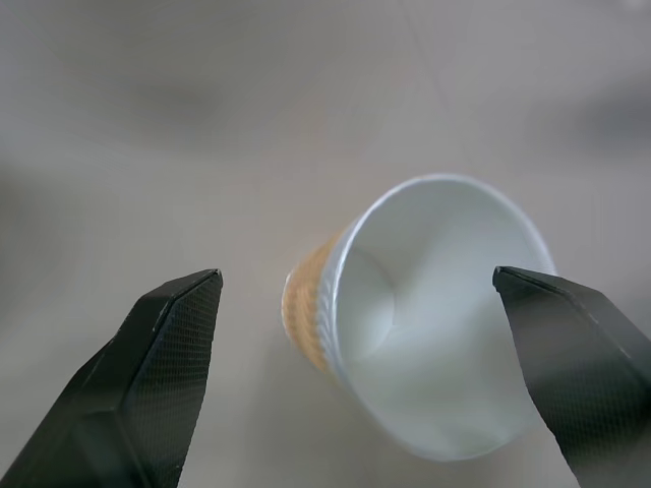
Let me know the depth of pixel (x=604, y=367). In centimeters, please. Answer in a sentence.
The distance between the lens and pixel (x=604, y=367) is 6.5cm.
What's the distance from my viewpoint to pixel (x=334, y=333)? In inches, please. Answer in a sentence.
Relative to the camera, pixel (x=334, y=333) sits at a depth of 4.3in.
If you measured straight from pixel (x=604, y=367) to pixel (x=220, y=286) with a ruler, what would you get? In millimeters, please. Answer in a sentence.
The real-world distance between pixel (x=604, y=367) and pixel (x=220, y=286) is approximately 82mm.
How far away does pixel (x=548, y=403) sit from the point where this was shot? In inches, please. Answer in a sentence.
From the lens, pixel (x=548, y=403) is about 3.1in away.
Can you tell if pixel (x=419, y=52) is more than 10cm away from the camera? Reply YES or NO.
YES
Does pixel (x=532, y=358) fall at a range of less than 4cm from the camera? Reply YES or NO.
NO
